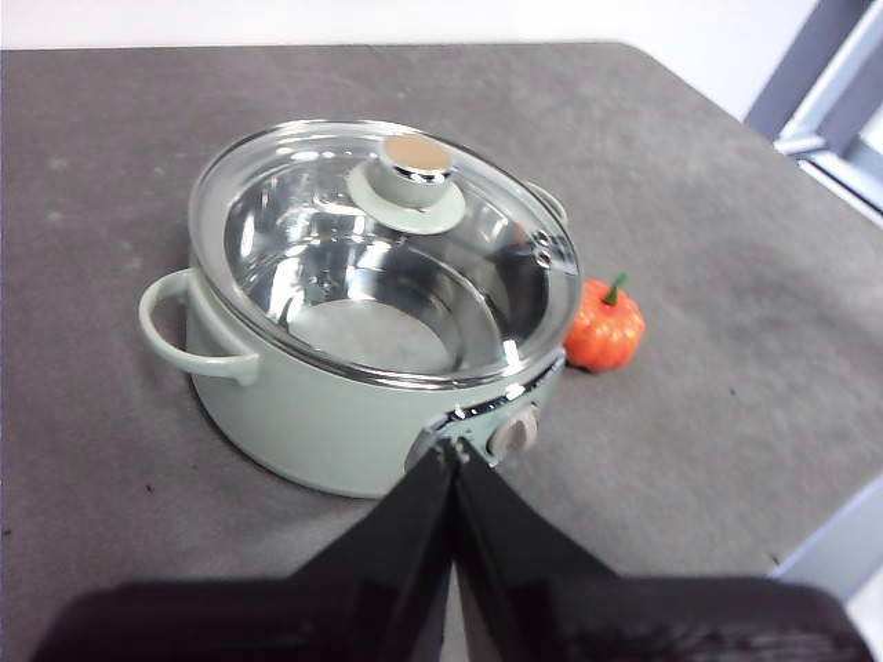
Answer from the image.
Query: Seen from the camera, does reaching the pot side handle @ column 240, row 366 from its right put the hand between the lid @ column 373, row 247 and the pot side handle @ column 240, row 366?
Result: Yes.
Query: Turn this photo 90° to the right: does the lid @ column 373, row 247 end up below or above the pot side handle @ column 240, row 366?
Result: Below.
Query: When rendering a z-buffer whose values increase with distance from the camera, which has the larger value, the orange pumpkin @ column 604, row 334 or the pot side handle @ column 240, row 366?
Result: The orange pumpkin.
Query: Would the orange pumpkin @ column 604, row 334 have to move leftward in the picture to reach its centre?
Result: Yes.
